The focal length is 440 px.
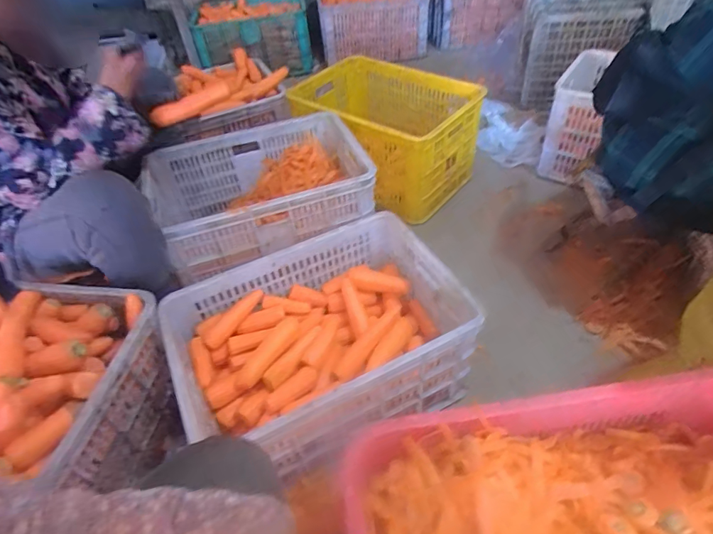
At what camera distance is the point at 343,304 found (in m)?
0.989

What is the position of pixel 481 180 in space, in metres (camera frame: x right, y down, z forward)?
(0.440, -0.307, 1.540)

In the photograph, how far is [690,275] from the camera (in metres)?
1.111

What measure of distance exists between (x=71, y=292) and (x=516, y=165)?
1.417m

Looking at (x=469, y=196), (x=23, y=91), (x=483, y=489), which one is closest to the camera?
(x=483, y=489)

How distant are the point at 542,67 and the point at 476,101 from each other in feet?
2.239

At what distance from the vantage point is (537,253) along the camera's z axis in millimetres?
1255

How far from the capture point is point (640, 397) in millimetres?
628

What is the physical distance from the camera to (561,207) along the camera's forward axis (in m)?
1.364

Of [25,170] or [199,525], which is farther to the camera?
[25,170]

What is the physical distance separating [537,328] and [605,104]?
0.500 meters

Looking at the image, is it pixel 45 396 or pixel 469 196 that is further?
pixel 469 196

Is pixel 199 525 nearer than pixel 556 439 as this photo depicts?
Yes

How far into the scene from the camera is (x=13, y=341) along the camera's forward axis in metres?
0.797

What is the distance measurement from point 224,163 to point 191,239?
416mm

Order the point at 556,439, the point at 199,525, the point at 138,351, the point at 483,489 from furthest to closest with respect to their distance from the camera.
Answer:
the point at 138,351
the point at 556,439
the point at 483,489
the point at 199,525

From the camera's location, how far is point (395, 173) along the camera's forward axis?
54.64 inches

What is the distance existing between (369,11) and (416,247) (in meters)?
1.707

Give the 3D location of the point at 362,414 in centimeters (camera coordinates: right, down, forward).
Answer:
(1.1, 26.1, 77.4)

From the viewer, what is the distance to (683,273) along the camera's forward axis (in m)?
1.119

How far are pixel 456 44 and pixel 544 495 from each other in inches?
94.59

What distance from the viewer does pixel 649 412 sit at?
658 millimetres

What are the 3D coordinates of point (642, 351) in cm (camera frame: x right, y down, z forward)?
(65.3, 19.2, 99.7)
